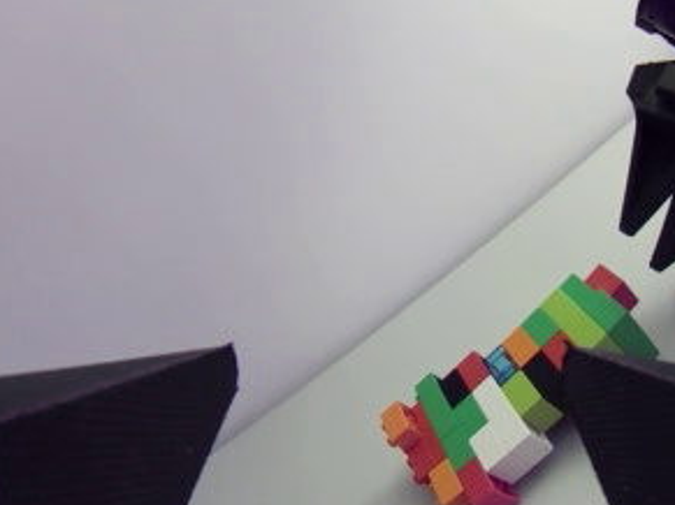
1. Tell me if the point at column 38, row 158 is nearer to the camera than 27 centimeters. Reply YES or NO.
NO.
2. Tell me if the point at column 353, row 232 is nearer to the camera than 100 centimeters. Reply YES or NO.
YES.
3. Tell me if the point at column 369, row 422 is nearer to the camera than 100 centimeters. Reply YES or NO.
YES.
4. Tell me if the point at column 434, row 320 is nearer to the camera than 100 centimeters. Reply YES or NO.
YES.
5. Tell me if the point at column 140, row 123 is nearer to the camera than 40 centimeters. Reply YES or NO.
NO.
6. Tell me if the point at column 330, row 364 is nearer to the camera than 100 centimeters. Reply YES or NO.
YES.
